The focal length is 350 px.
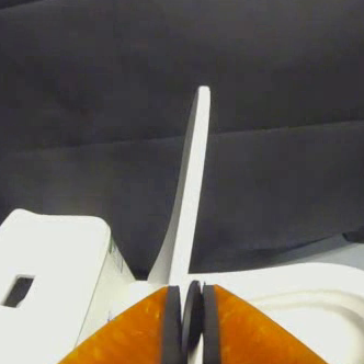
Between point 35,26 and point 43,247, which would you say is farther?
point 35,26

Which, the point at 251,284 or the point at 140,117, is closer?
the point at 251,284

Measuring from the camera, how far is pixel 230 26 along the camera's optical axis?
0.692 metres

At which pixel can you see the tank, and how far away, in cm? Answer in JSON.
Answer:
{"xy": [25, 294], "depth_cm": 45.5}

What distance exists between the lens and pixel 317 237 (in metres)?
1.124

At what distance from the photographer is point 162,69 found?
0.756m

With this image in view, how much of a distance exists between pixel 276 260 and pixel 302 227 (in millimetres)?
272

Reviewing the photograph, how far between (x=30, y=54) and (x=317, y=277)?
0.831 meters

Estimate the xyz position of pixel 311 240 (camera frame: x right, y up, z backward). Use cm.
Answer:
(43.1, -23.8, -113.0)

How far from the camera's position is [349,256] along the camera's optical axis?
127.9 cm

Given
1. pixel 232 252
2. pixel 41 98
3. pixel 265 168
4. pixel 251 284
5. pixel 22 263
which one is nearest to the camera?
pixel 22 263

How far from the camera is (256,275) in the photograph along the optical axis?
65.2 centimetres

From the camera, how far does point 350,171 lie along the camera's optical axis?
93.8cm

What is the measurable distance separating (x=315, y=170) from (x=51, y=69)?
29.53 inches

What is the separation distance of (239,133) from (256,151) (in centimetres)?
7.8

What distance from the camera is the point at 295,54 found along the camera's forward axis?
0.725m

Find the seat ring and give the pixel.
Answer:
(358, 311)

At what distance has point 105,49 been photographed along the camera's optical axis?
2.378ft

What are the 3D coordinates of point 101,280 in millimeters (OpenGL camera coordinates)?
(-122, -173, -509)
